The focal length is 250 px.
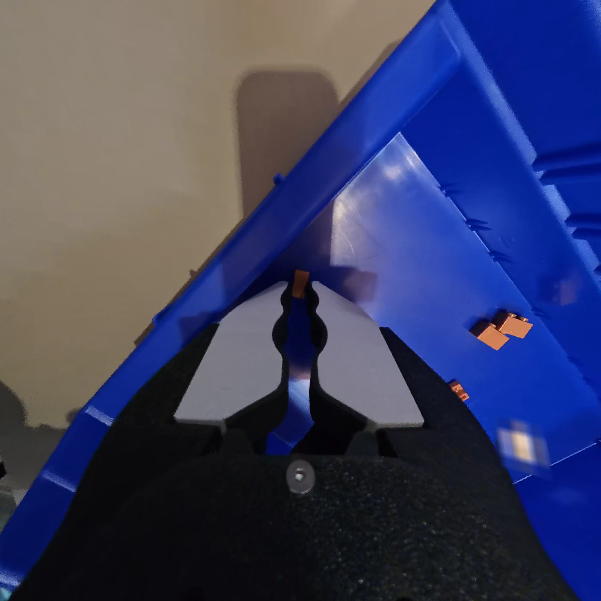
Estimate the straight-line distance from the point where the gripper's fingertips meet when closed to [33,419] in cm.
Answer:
23.0

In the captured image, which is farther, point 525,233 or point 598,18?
point 525,233

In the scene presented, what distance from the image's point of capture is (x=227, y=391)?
70 mm

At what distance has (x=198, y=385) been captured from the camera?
0.072m

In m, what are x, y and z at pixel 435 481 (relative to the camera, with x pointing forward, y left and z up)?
(0.050, -0.027, -0.036)

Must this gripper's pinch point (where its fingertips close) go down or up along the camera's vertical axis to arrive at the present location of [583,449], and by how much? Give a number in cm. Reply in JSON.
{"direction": "down", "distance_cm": 12.0}

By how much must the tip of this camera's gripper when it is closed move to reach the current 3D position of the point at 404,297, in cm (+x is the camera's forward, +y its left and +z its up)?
(0.5, -6.2, -0.7)

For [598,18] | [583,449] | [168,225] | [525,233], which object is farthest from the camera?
[583,449]

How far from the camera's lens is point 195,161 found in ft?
0.414

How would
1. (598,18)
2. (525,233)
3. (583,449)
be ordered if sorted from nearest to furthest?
(598,18) → (525,233) → (583,449)

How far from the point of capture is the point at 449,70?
72 millimetres

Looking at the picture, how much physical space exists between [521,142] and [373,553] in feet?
0.360

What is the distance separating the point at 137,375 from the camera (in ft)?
0.369

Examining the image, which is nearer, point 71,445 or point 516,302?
point 71,445

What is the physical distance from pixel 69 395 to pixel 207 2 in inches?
9.63

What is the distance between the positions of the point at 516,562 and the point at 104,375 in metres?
0.219

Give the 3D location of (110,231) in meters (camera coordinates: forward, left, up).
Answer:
(0.140, 0.105, 0.038)

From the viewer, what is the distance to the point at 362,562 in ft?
0.132

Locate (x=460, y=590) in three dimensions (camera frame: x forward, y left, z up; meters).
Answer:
(0.038, -0.024, -0.044)

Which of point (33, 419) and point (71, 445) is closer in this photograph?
point (71, 445)

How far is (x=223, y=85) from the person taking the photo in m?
0.115

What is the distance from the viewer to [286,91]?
11.5 cm

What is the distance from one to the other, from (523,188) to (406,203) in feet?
0.165

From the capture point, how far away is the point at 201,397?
6.9cm

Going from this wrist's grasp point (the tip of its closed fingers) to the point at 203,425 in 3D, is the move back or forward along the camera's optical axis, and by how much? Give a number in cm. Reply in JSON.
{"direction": "back", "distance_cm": 8.2}

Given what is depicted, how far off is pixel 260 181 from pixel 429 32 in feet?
0.273

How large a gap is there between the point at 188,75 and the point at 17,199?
0.370 feet
